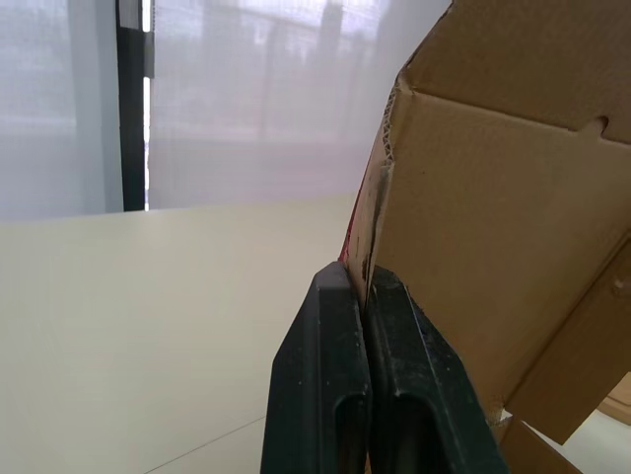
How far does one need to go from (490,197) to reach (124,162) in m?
0.653

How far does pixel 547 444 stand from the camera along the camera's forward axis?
0.256 meters

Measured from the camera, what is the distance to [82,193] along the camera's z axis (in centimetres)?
63.8

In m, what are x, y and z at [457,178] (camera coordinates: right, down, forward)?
(0.036, -0.015, 0.099)

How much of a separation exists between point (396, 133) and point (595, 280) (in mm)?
185

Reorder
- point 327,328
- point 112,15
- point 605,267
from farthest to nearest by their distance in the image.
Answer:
point 112,15, point 605,267, point 327,328

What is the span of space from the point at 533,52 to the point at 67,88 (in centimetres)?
66.5

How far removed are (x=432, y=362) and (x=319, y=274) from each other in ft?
0.092

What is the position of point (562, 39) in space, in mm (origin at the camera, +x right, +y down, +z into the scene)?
(49, -40, 78)

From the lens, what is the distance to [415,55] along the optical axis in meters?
0.069

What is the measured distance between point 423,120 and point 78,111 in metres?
0.658

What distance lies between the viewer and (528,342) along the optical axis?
0.214m

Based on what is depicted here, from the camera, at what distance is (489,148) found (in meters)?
0.097

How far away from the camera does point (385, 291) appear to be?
7.4 centimetres

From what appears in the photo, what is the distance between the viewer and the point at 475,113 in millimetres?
85

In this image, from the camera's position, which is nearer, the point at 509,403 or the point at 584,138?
the point at 584,138

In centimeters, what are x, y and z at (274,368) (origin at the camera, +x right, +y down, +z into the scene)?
(-0.7, 2.1, 6.4)

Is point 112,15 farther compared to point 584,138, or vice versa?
point 112,15

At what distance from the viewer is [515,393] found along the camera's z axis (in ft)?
0.809

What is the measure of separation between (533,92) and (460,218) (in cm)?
3.7

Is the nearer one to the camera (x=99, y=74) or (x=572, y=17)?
(x=572, y=17)

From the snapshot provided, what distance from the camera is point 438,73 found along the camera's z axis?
7.3 cm

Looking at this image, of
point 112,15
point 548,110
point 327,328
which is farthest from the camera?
point 112,15
